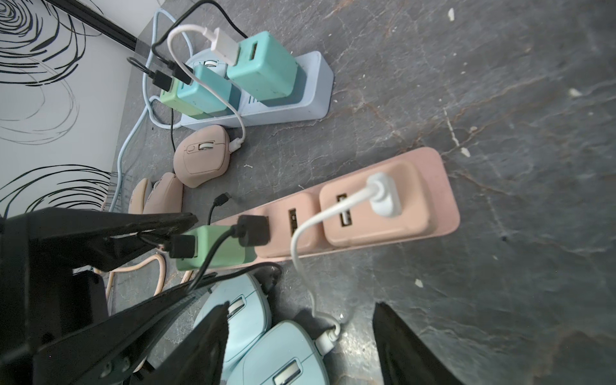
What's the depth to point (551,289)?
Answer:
3.9 in
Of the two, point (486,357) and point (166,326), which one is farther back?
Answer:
point (166,326)
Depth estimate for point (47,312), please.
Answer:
4.3 in
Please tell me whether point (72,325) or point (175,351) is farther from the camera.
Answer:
point (72,325)
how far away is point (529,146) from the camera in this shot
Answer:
4.4 in
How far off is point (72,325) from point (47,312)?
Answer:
1.0 in
